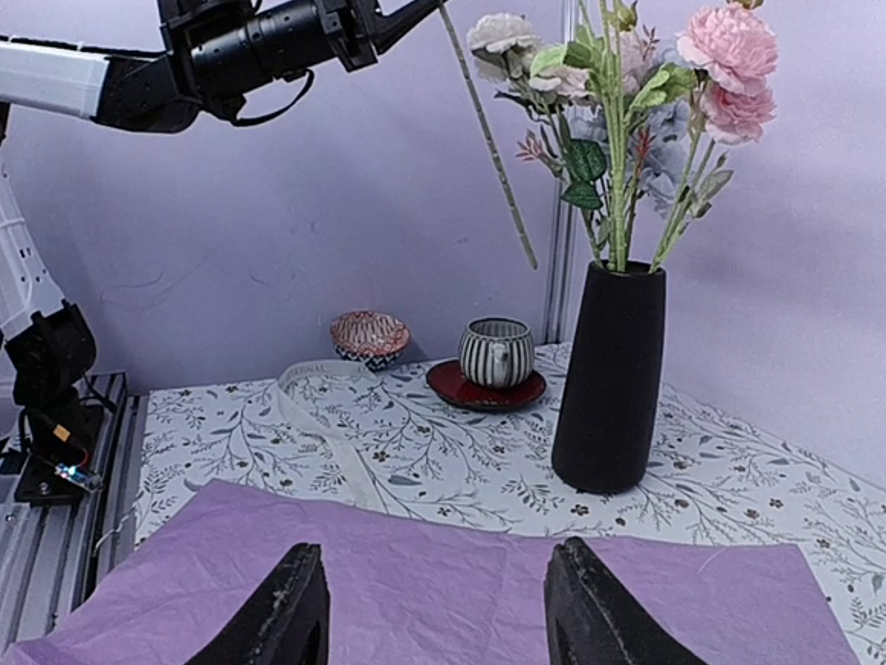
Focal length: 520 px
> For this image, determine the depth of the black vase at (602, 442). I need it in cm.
around 44.3 cm
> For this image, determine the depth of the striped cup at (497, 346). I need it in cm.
around 63.7 cm
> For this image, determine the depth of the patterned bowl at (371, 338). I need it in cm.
around 74.9 cm
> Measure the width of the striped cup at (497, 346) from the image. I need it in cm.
around 9.4 cm
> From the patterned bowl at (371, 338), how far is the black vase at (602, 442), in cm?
around 39.6 cm
